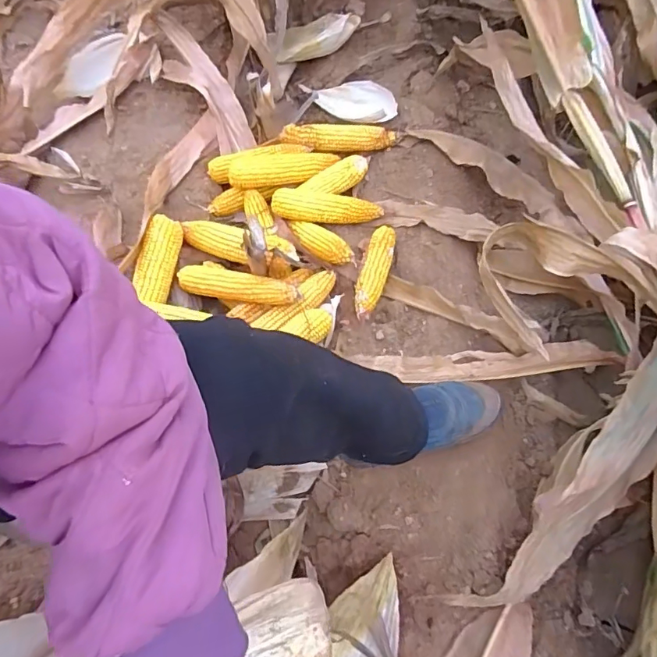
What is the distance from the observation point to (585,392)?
81.6 cm

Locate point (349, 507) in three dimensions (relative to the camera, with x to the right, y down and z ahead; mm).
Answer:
(30, 245, 668)

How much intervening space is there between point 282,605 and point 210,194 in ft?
2.467

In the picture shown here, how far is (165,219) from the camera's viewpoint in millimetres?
798

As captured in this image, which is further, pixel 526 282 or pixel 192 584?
pixel 526 282

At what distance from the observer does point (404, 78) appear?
0.966 meters

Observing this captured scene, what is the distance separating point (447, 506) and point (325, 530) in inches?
7.18

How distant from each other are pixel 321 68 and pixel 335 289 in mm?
553

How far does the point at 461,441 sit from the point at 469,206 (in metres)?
0.423

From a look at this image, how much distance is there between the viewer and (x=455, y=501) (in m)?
0.662

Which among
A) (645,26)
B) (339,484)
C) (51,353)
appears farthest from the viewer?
(645,26)

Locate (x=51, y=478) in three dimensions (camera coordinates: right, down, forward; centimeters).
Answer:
(-12.4, 6.7, 22.0)

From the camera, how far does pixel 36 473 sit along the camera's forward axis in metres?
0.219

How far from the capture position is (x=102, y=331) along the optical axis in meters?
0.209

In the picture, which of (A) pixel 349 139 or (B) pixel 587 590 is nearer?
(B) pixel 587 590

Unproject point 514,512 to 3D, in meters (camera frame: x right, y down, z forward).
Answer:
(0.258, 0.254, 0.673)

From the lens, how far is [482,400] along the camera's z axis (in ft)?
2.106

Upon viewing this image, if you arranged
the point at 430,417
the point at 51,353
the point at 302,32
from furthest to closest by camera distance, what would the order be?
the point at 302,32 → the point at 430,417 → the point at 51,353

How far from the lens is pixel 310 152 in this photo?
2.890 ft

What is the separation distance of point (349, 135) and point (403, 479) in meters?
0.604

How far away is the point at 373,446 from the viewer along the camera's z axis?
0.546 meters

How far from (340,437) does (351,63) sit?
0.818 meters

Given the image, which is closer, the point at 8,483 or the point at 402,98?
the point at 8,483
